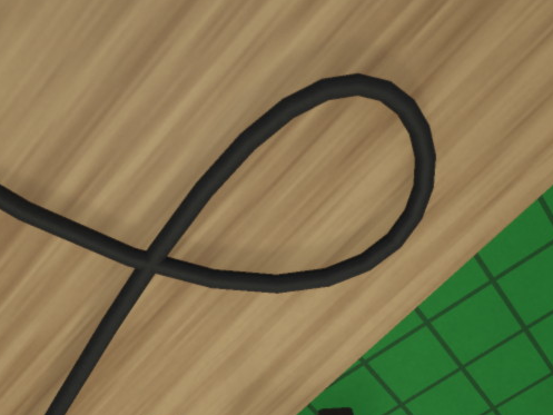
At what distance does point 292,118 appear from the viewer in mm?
139

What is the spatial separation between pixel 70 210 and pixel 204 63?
0.052 meters

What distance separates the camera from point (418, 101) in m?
0.145

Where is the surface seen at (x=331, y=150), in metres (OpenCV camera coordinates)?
(0.014, -0.015, 0.148)

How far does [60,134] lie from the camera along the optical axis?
0.138 metres

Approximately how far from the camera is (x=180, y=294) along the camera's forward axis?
0.527 ft

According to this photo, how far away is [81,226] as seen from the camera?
145 mm

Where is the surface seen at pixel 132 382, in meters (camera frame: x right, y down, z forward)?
(-0.045, 0.054, 0.172)

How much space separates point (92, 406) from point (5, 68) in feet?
0.343

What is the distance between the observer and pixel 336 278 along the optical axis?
0.158 metres

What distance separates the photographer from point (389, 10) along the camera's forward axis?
13.5cm

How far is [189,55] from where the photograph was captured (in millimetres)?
134

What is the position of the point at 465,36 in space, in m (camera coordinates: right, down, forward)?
(0.047, -0.042, 0.140)

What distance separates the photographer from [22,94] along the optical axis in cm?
13.3
